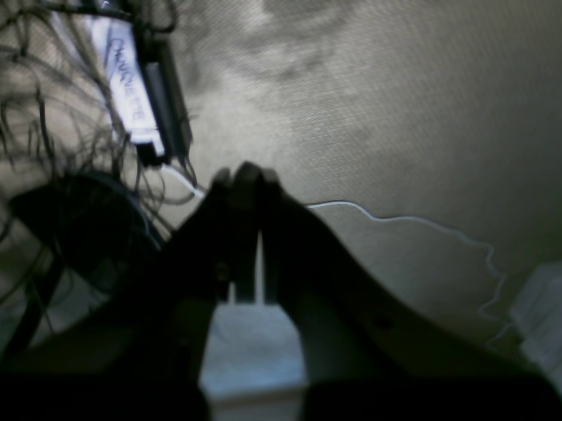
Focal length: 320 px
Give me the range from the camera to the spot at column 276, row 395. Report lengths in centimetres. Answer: 171.7 centimeters
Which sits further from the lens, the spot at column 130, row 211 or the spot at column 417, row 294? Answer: the spot at column 417, row 294
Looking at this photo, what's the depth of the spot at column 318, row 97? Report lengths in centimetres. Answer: 69.1 centimeters
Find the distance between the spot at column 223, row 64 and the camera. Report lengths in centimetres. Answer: 61.6 centimeters
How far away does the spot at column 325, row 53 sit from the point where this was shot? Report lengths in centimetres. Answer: 63.7 centimeters
